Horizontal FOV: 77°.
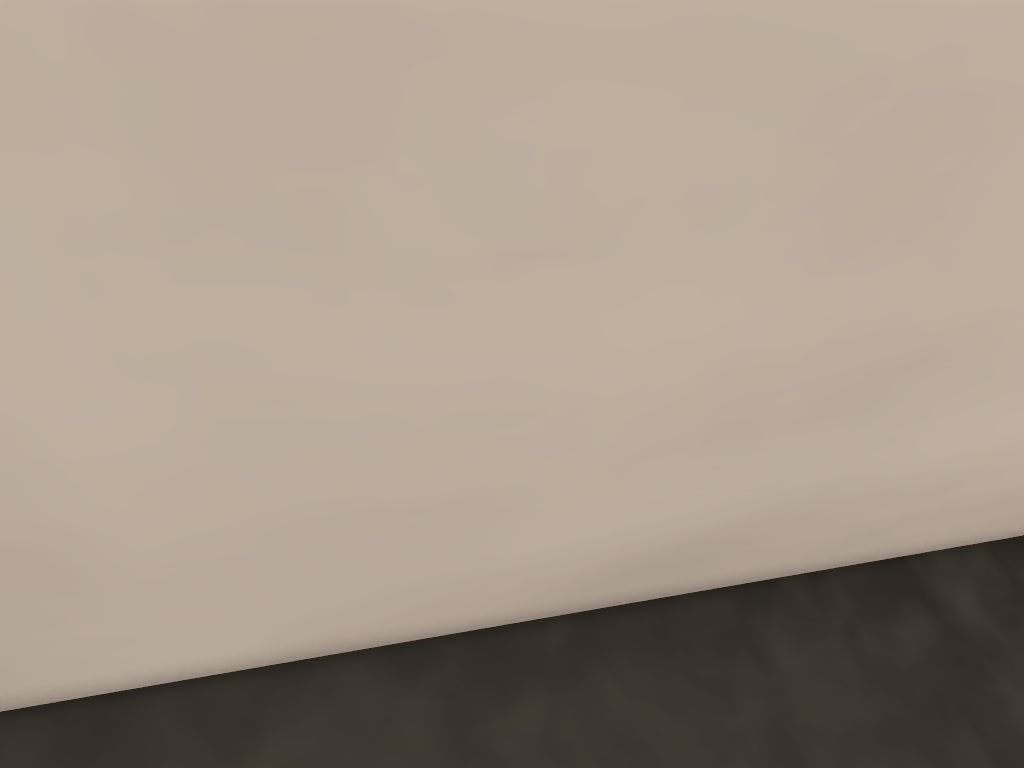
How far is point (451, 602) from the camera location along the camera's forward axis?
274 mm

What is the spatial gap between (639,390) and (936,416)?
0.121m

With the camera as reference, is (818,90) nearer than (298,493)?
Yes

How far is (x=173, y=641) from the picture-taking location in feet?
0.767

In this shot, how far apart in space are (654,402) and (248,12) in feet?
0.376

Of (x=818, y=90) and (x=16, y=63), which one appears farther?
(x=818, y=90)

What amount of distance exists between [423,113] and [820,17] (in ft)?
0.155

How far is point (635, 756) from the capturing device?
1.070ft

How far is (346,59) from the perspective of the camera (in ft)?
0.219

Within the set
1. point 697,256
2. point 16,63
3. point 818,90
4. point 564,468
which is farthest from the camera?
point 564,468

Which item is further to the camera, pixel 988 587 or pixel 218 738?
pixel 988 587

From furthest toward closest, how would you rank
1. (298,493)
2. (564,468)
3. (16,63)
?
(564,468), (298,493), (16,63)

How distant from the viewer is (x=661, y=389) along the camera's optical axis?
14.6 cm

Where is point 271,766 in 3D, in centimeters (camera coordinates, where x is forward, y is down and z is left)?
(28.5, 16.9, 10.6)

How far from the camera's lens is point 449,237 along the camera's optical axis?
9.1 centimetres

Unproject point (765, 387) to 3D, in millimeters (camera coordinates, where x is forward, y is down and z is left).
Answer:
(157, 1, -62)

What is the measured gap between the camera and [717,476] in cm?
20.7

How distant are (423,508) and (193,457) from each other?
6.5 cm

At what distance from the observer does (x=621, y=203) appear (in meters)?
0.093

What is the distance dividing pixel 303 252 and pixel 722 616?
1.200ft

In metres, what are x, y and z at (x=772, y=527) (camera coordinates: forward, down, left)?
(0.283, 0.063, -0.115)

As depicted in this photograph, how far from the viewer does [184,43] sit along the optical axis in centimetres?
6.2

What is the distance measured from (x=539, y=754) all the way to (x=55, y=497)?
0.266 metres
